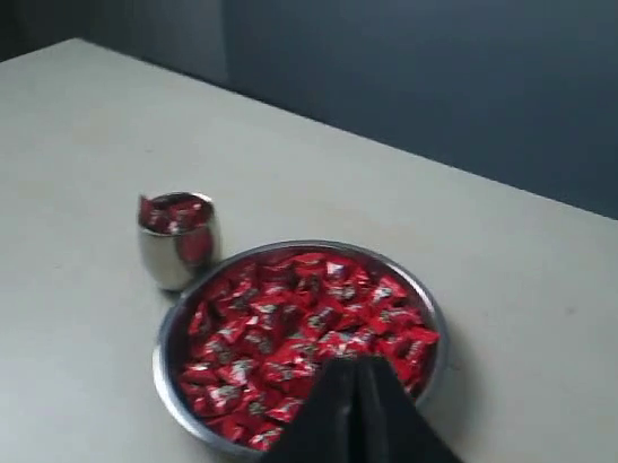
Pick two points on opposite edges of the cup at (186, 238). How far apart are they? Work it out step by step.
Physical span ~ 6.8 cm
Endpoints: (141, 248), (219, 232)
Span in the image = sqrt((219 - 141)**2 + (248 - 232)**2) = 80 px
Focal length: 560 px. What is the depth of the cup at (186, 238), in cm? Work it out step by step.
Depth = focal length * physical span / span in the image = 560 * 6.8 / 80 = 47.6 cm
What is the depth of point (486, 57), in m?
0.872
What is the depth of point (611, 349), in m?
0.505
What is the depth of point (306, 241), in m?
0.545
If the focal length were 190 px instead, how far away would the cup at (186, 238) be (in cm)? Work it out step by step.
Depth = focal length * physical span / span in the image = 190 * 6.8 / 80 = 16.1 cm
